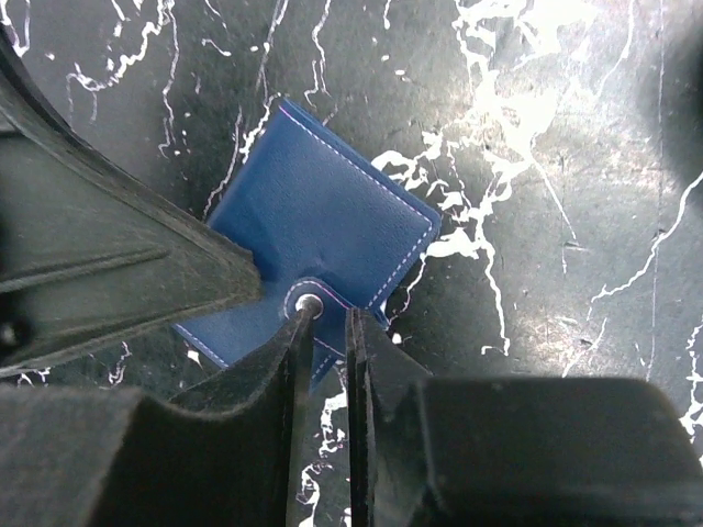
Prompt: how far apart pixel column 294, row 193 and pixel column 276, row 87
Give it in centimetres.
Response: 4.7 centimetres

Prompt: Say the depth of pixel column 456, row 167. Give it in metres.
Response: 0.159 metres

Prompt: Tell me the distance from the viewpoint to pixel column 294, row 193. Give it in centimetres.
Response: 15.9 centimetres

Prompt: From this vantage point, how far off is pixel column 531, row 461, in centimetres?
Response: 3.6 centimetres

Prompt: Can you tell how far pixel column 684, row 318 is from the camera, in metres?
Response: 0.150 metres

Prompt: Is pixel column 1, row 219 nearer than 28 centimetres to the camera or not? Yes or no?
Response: yes

